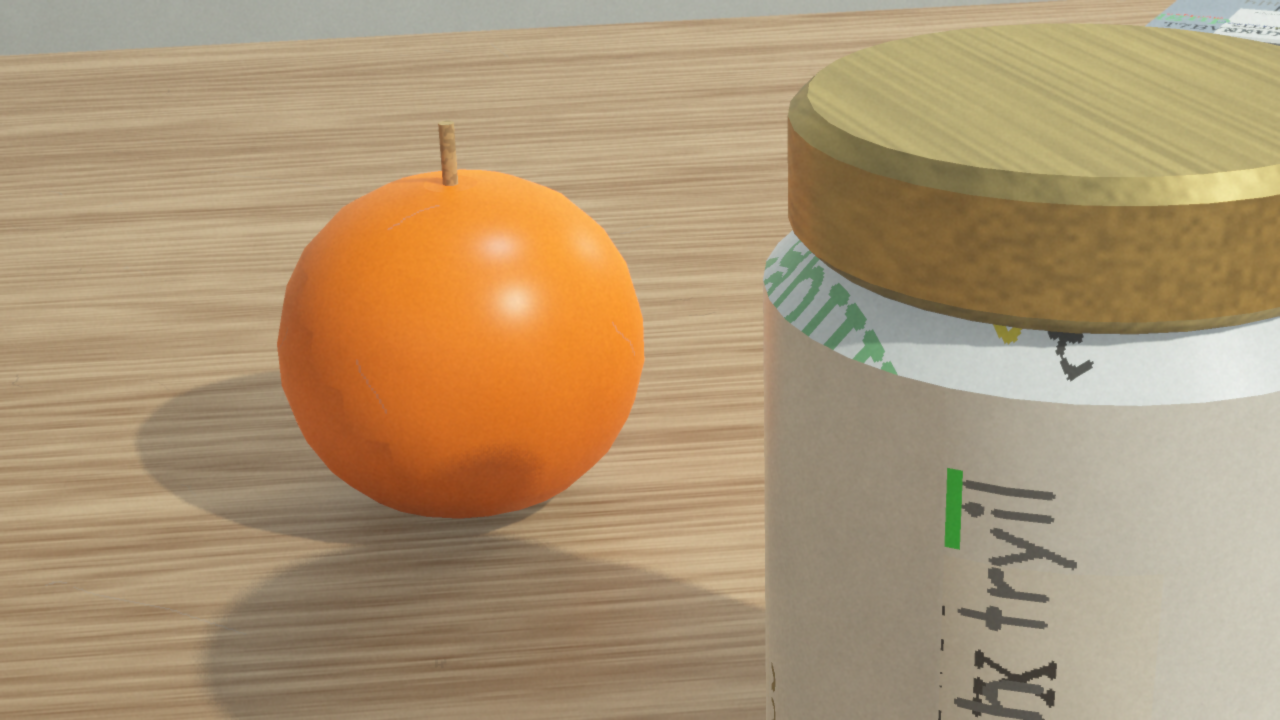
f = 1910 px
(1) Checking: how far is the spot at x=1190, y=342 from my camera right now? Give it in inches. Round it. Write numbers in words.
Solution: seven inches
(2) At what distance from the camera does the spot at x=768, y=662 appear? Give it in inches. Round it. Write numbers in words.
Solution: nine inches
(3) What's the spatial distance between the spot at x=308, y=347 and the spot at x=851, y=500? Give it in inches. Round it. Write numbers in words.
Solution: five inches
